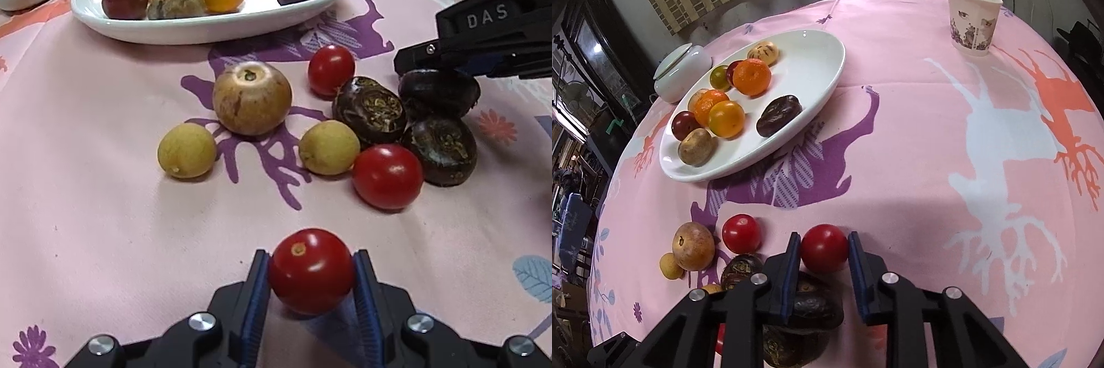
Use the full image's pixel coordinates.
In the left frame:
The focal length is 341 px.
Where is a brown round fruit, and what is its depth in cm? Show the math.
Position in the image: (252, 97)
Endpoints: (212, 99), (292, 99)
Apparent span = 292 − 212 = 80 px
Actual span ≈ 3.9 cm
Distance = focal length × actual span ÷ apparent span = 341 × 3.9 ÷ 80 = 16.6 cm
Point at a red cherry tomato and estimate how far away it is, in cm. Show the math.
Position in the image: (310, 271)
Endpoints: (278, 298), (345, 245)
Apparent span = √((345 − 278)² + (298 − 245)²) = 85 px
Actual span ≈ 2.8 cm
Distance = focal length × actual span ÷ apparent span = 341 × 2.8 ÷ 85 = 11.2 cm
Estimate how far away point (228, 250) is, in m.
0.137
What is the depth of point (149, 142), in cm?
16.4
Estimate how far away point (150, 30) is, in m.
0.180
